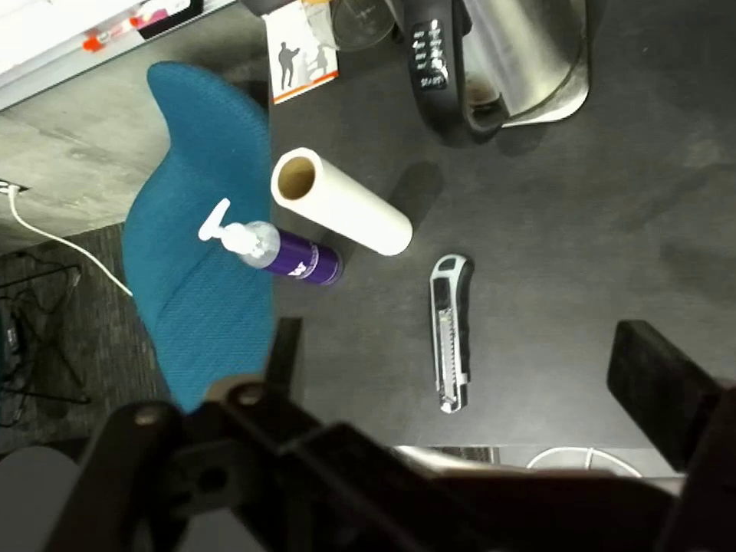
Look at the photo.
In three-dimensional space, how far apart are the white roll at pixel (x=354, y=208) and the utility knife at pixel (x=450, y=337)? Roughly is fine.
about 17cm
How much further from the camera does pixel (x=373, y=412) appear to be than the white roll at pixel (x=354, y=208)? Roughly is fine.
about 10cm
How far away from the viewer does pixel (x=126, y=196) sit? Roughly is fine.
about 187cm
